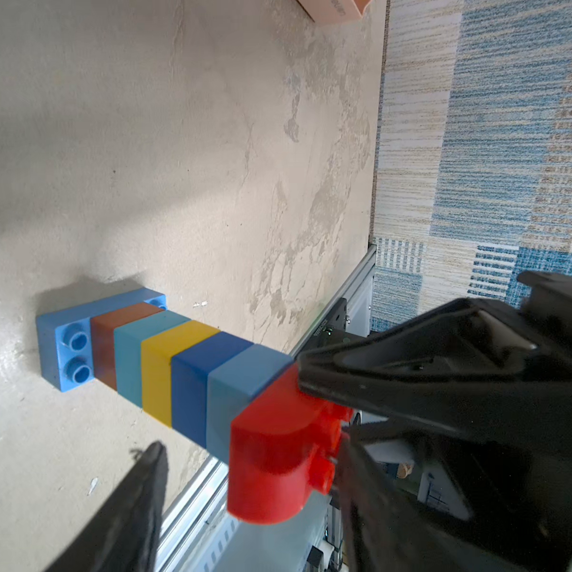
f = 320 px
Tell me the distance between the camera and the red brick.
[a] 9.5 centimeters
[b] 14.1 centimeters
a
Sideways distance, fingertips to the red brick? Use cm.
right by 0.4 centimeters
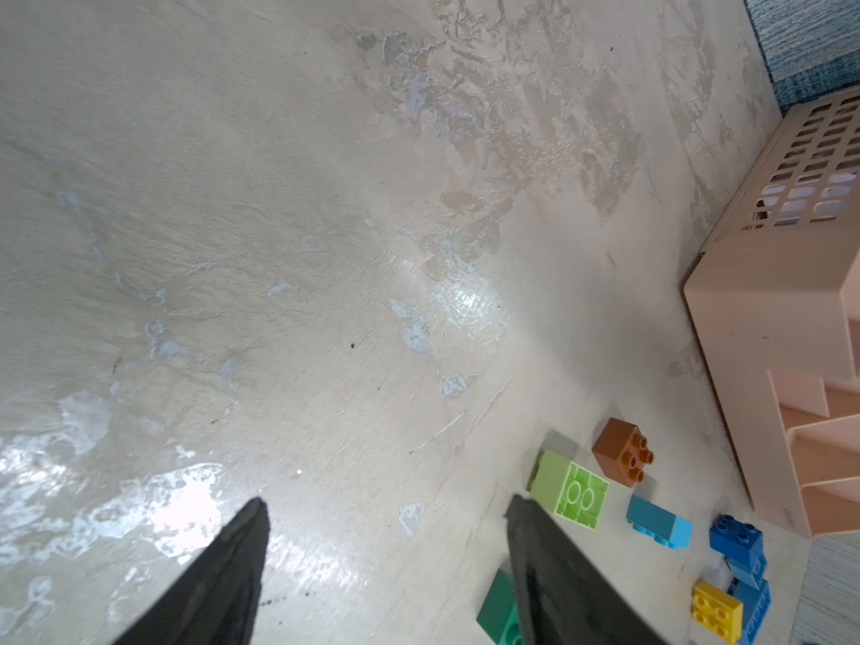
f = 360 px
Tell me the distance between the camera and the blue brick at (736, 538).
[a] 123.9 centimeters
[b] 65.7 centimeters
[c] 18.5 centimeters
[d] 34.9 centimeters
d
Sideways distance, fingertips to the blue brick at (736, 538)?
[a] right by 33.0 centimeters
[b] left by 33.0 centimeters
a
